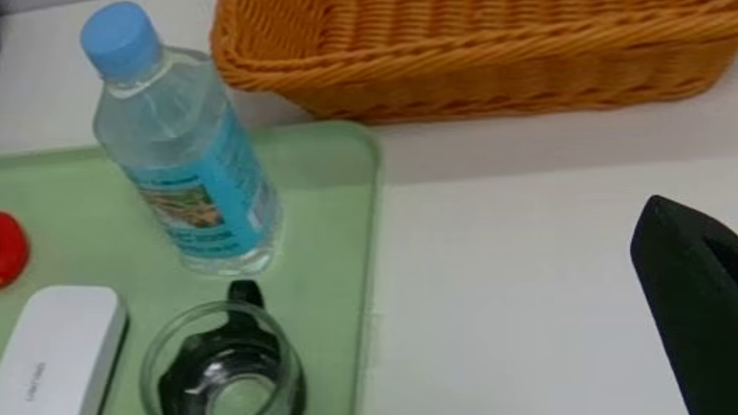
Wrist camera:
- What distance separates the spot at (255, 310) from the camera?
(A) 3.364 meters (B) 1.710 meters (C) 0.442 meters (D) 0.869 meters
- C
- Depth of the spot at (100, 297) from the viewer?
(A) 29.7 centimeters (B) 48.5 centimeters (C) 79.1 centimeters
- B
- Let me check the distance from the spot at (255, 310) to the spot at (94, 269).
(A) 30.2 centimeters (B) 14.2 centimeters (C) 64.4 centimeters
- B
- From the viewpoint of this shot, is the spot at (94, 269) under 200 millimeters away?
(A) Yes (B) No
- B
